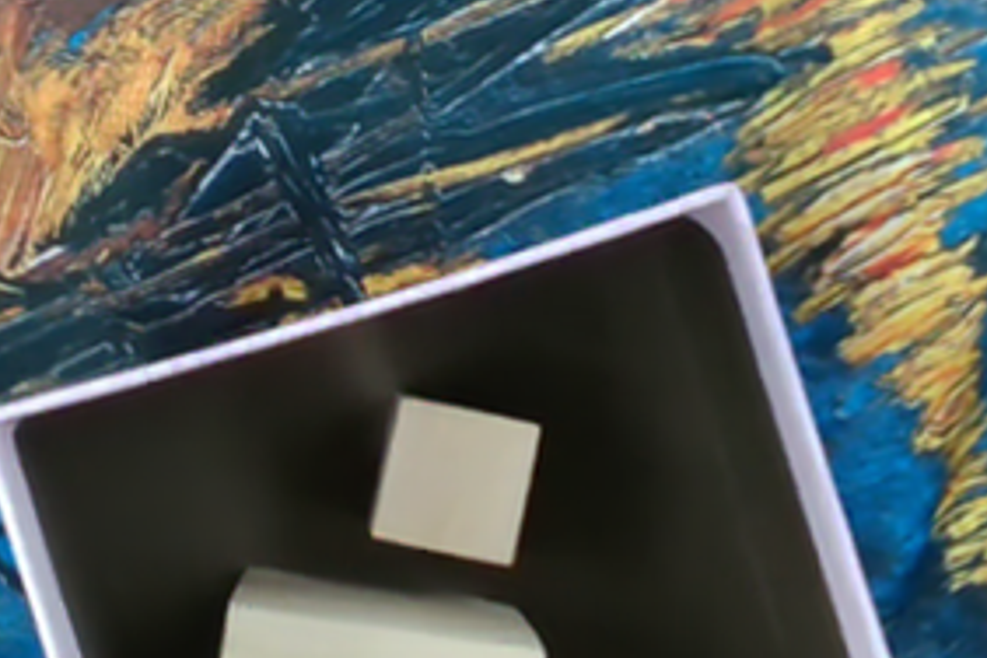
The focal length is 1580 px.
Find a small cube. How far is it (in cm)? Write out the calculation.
Location: (460, 456)
Endpoints: (387, 466), (527, 496)
Span in pixels = √((527 − 387)² + (496 − 466)²) = 143 px
True span ≈ 3.0 cm
Distance = focal length × true span / span in pixels = 1580 × 3.0 / 143 = 33.1 cm
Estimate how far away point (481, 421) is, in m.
0.329
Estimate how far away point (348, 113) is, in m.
0.360
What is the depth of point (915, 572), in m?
0.361
